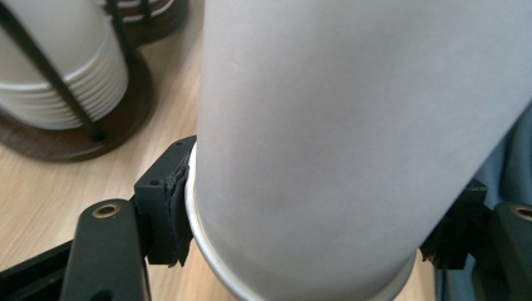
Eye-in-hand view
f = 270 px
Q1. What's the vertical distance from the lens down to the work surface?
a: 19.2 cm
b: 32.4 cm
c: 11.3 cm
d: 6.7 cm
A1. a

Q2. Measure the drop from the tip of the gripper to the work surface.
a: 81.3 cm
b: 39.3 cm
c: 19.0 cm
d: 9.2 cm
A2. d

